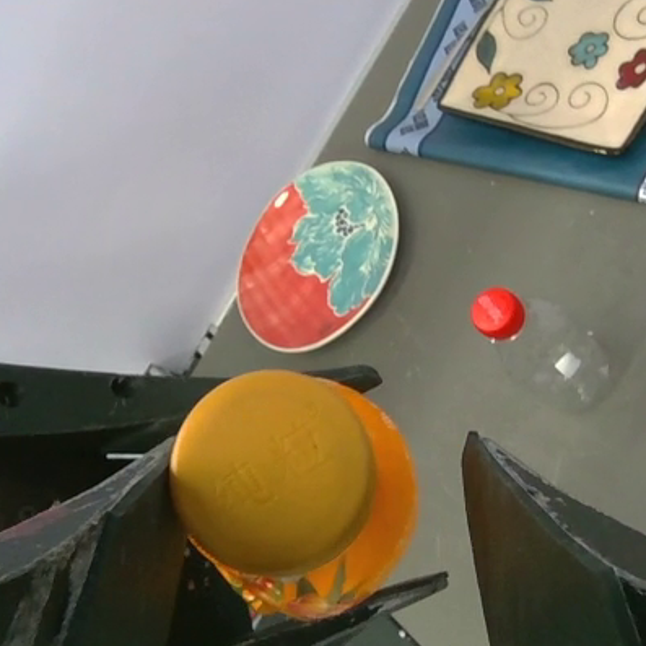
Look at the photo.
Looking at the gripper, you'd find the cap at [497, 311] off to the right in this shot.
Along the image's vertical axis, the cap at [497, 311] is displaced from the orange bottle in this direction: up.
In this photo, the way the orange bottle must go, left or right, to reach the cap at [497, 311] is right.
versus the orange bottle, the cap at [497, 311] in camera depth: farther
